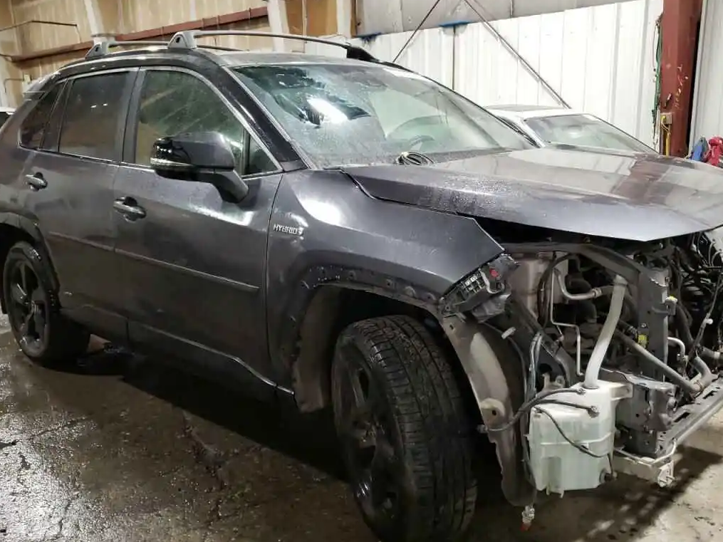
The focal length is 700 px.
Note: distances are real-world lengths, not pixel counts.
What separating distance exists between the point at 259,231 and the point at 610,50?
6139 millimetres

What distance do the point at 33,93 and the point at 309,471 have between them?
106 inches

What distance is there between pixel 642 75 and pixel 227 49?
536 centimetres

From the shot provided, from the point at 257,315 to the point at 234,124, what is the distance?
0.78m

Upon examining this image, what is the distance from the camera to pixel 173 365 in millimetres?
3232

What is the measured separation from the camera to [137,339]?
332 centimetres

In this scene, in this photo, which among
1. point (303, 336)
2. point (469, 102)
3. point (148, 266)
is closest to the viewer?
point (303, 336)

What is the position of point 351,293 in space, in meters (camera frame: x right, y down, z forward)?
(-0.03, 0.08, 2.47)

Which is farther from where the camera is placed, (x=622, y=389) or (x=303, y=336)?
(x=303, y=336)

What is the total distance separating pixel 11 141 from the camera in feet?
13.4

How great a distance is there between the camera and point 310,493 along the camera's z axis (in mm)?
2830

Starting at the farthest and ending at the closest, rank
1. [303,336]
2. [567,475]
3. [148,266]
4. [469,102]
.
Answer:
[469,102], [148,266], [303,336], [567,475]

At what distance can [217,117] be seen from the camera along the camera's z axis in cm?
290

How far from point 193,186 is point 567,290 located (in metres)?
1.53

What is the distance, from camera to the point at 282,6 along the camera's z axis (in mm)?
10770

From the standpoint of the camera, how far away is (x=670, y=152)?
711 centimetres

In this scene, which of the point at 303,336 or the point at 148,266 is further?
the point at 148,266

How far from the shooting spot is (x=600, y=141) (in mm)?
5801

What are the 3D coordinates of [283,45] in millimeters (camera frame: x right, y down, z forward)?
(-1134, -3288, 10426)

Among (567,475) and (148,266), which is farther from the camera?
(148,266)

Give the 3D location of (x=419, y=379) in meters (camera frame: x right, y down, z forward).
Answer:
(0.18, 0.35, 2.21)

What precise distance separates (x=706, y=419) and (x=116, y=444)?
2535mm

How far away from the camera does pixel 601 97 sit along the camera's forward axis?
770 cm
